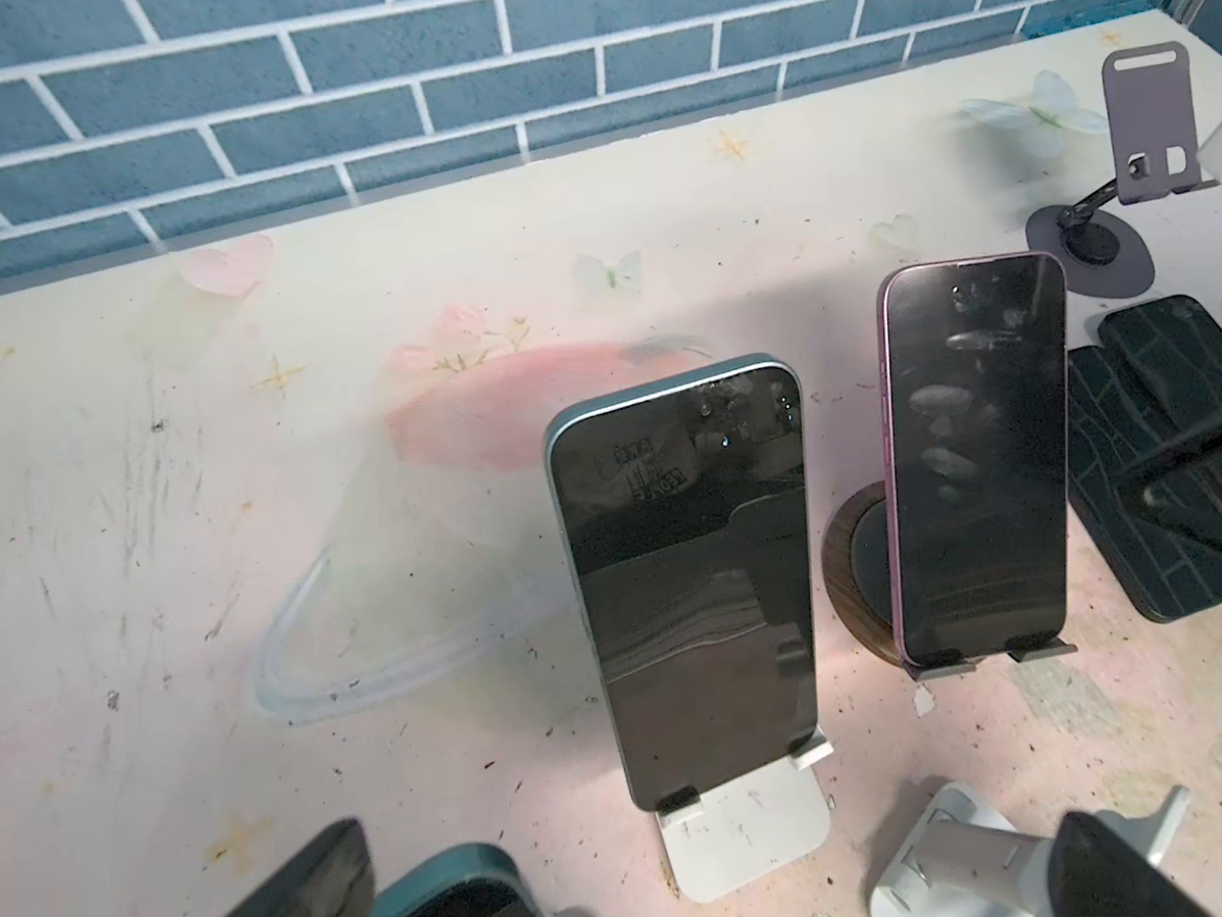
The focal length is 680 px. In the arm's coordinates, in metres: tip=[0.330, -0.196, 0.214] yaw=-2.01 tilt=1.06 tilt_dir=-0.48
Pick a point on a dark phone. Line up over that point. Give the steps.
Dark phone: pixel (672, 461)
Where the gripper would land: (670, 887)
Error right in the picture: about -0.006 m
Error up in the picture: about 0.083 m
Picture right, in the arm's axes = (cos(yaw), sin(yaw)) = (cos(-2.01), sin(-2.01)) = (-0.425, -0.905)
Picture up, in the arm's axes = (-sin(yaw), cos(yaw)) = (0.905, -0.425)
Move = error right * picture right + error up * picture up = -0.006 * (-0.425, -0.905) + 0.083 * (0.905, -0.425) = (0.078, -0.030) m
New position = tip + move = (0.330, -0.196) + (0.078, -0.030) = (0.408, -0.226) m
Distance to move = sqrt(0.078^2 + (-0.030)^2) = 0.084 m
Lined up already (within 0.02 m)? 0.084 >= 0.02, so no
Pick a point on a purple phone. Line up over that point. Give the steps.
Purple phone: pixel (971, 317)
Where the gripper would land: (670, 887)
Error right in the picture: about 0.100 m
Error up in the picture: about 0.158 m
Picture right, in the arm's axes = (cos(yaw), sin(yaw)) = (cos(-2.01), sin(-2.01)) = (-0.425, -0.905)
Picture up, in the arm's axes = (-sin(yaw), cos(yaw)) = (0.905, -0.425)
Move = error right * picture right + error up * picture up = 0.100 * (-0.425, -0.905) + 0.158 * (0.905, -0.425) = (0.100, -0.158) m
New position = tip + move = (0.330, -0.196) + (0.100, -0.158) = (0.430, -0.354) m
Distance to move = sqrt(0.100^2 + (-0.158)^2) = 0.187 m
Lined up already (within 0.02 m)? 0.187 >= 0.02, so no
